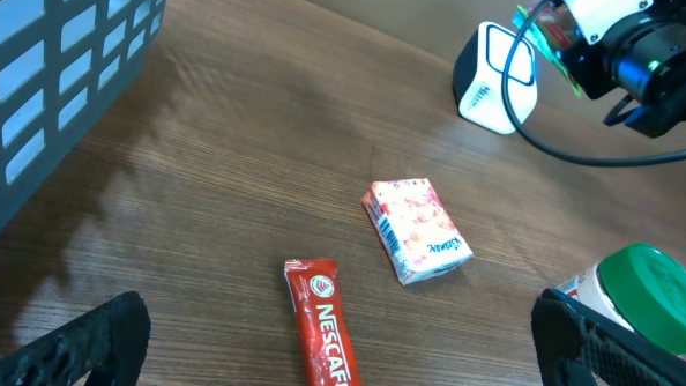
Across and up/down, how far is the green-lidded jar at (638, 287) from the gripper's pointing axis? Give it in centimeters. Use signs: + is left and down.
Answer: (-17.2, 7.9)
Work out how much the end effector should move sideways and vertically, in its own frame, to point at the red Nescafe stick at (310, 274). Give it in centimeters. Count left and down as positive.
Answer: (1.9, 7.6)
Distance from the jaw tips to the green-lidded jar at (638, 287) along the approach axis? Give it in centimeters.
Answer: 9.5
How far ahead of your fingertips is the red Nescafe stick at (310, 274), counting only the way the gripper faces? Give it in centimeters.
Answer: 10.3
